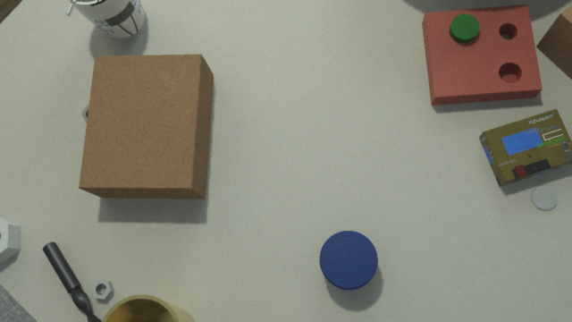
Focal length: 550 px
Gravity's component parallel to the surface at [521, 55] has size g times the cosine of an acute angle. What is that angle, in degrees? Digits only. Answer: 90
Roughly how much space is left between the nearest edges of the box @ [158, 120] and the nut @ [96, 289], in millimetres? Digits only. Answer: 77
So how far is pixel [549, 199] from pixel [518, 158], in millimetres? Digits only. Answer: 46
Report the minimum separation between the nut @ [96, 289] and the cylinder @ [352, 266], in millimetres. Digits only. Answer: 192
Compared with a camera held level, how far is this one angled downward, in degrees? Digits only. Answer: 74
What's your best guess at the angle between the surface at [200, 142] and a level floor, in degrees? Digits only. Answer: 90
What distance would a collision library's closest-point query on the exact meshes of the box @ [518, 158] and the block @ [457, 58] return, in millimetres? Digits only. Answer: 20
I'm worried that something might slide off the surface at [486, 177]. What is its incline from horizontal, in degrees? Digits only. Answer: 0
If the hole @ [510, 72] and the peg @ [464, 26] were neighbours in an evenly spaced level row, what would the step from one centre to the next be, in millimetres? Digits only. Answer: 58
